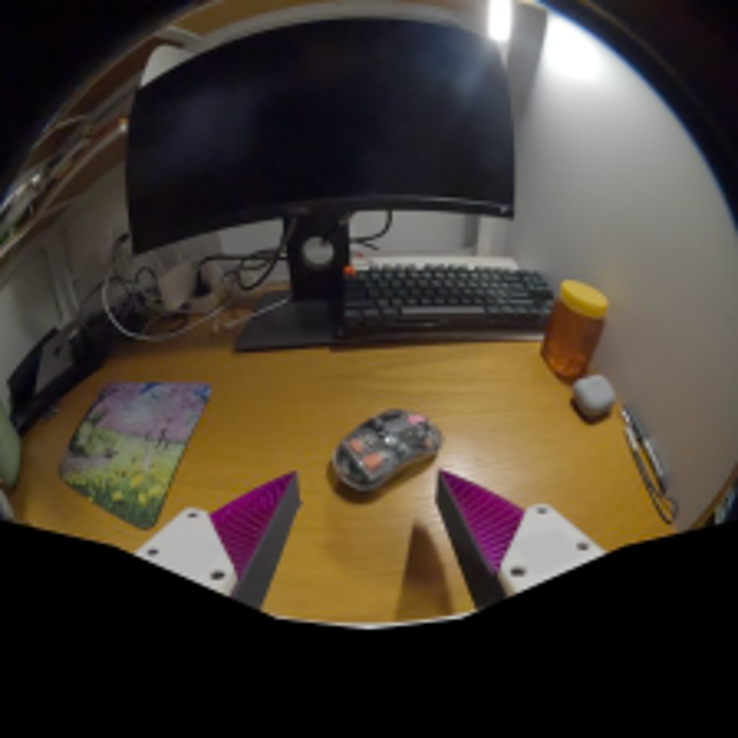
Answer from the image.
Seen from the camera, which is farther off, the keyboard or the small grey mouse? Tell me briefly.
The farther one is the keyboard.
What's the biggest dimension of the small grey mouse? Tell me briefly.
Approximately 8.9 cm.
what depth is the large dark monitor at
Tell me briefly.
About 24.1 cm from the camera.
